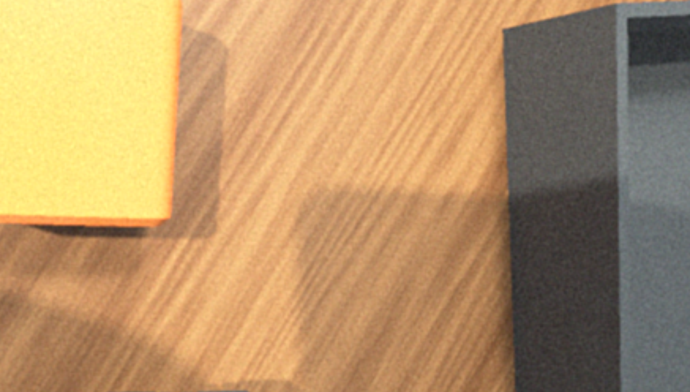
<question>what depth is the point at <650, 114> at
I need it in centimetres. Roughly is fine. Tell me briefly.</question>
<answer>Looking through the camera, the point at <650, 114> is about 16 centimetres away.</answer>
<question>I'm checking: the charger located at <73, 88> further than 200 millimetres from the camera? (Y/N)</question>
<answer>N.</answer>
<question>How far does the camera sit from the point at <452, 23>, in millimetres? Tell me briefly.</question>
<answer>The distance from the camera to the point at <452, 23> is 139 millimetres.</answer>
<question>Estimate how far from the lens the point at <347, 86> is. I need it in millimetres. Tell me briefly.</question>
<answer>The point at <347, 86> is at a depth of 128 millimetres.</answer>
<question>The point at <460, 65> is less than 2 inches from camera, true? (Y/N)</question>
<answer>N.</answer>
